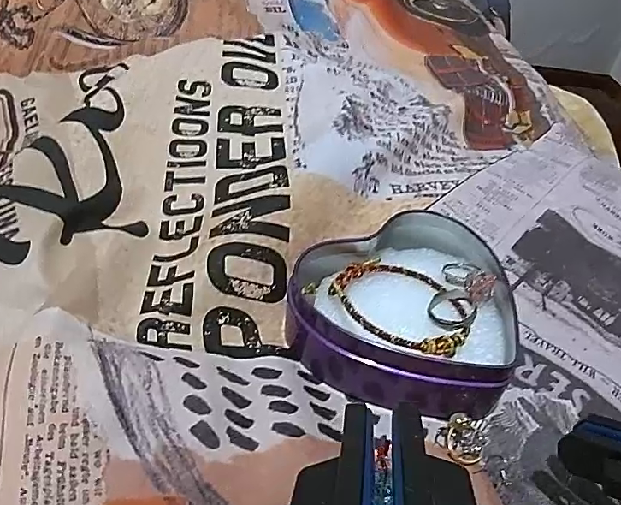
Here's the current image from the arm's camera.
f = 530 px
(1) How far away does the point at x=590, y=264 sit from the point where this was shot?
A: 28cm
B: 16cm
Solution: A
(2) please estimate depth for the point at x=576, y=412
A: 9cm
B: 20cm
C: 44cm
D: 94cm
Solution: B
(3) So how much further back is the point at x=620, y=25 than the point at x=266, y=316, then?
A: 153cm
B: 84cm
Solution: A
(4) the point at x=424, y=86 further from lens than the point at x=2, y=392
A: Yes
B: No
Solution: A
